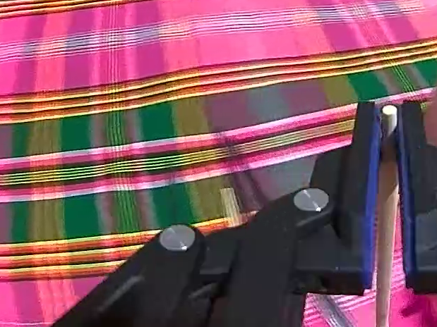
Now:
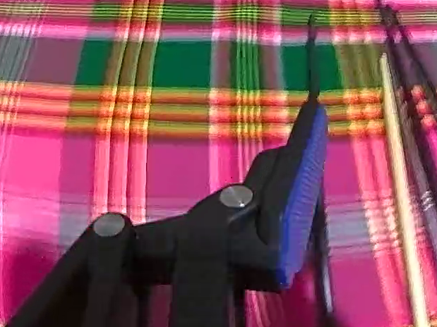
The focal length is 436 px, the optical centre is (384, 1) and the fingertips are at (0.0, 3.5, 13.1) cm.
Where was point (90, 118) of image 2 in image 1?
[27, 267]
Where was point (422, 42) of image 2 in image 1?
[261, 168]
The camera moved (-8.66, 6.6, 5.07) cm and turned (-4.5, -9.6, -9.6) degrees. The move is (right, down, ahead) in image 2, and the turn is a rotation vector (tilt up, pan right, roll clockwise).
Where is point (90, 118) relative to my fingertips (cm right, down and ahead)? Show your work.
Same point in image 1: (27, 267)
Lens distortion: too large to triangulate
Estimated depth ~ 18.6 cm
Right of the camera ~ -15.6 cm
Down from the camera ~ 6.2 cm
Offset = (right, down, depth) - fingertips = (-15.6, 6.2, 18.6) - (0.0, 3.5, 13.1) = (-15.6, 2.7, 5.5) cm
Would closing now pinch that exact spot? no
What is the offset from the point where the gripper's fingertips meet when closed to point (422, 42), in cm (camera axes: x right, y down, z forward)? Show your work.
Same point in image 1: (261, 168)
Lens distortion: too large to triangulate
Estimated depth ~ 29.0 cm
Right of the camera = (x - centre x) * depth / focal length = (422 - 384) * 29.0 / 436 = 2.5 cm
Down from the camera = (y - centre y) * depth / focal length = (42 - 1) * 29.0 / 436 = 2.7 cm
Offset = (right, down, depth) - fingertips = (2.5, 2.7, 29.0) - (0.0, 3.5, 13.1) = (2.5, -0.8, 15.9) cm
Would closing now pinch that exact spot? no
